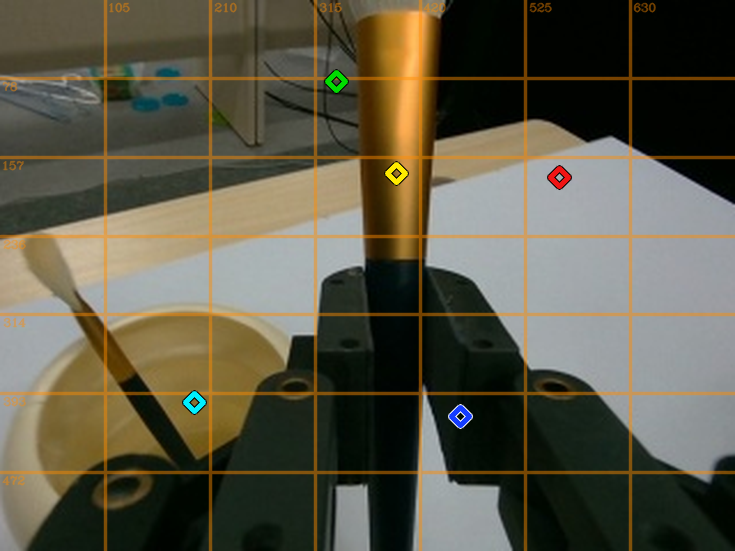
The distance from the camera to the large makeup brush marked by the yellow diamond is 83 mm.
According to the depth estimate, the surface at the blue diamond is 74 mm from the camera.
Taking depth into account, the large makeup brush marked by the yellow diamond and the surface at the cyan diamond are 169 mm apart.
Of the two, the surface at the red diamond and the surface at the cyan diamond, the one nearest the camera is the surface at the cyan diamond.
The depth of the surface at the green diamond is 2187 mm.
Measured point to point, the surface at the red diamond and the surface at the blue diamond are 486 mm apart.
